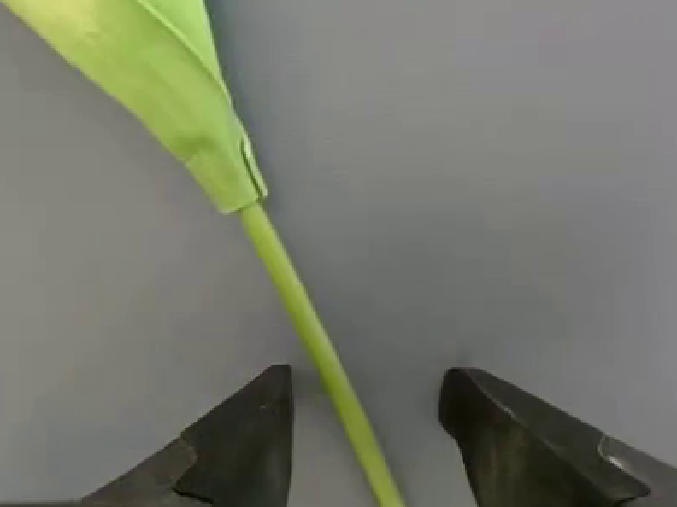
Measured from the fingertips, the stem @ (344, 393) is 6 mm away.
